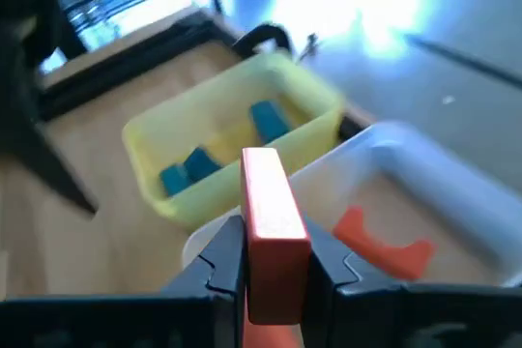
[INFO] the yellow tray at pixel x=203, y=119 depth estimate: 35.9 cm
[INFO] the red-orange bar block at pixel x=278, y=237 measured width: 1.4 cm
